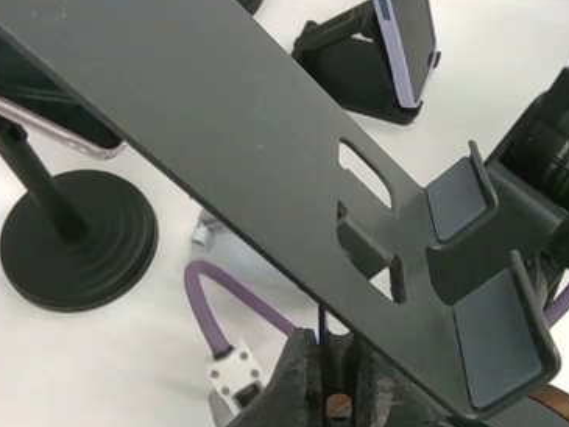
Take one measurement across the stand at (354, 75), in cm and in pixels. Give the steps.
True size ≈ 8.3 cm
Endpoints: (328, 21), (375, 118)
Apparent size = sqrt((375 - 328)^2 + (118 - 21)^2) = 108 px
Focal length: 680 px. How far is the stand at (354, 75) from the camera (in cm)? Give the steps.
Distance = focal length * true size / apparent size = 680 * 8.3 / 108 = 52.3 cm
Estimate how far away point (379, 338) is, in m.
0.089
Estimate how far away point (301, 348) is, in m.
0.129
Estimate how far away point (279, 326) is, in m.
0.464
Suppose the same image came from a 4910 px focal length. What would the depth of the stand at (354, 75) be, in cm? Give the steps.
Distance = focal length * true size / apparent size = 4910 * 8.3 / 108 = 377.3 cm
